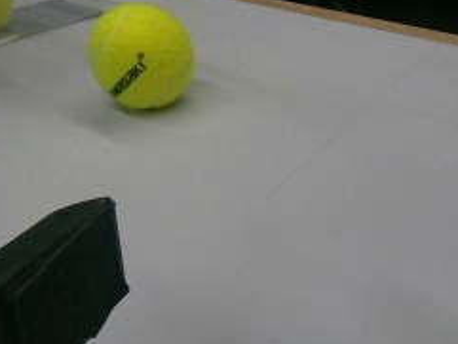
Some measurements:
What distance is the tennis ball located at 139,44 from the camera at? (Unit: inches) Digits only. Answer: 9.5
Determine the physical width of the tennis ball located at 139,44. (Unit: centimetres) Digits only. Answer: 6.1
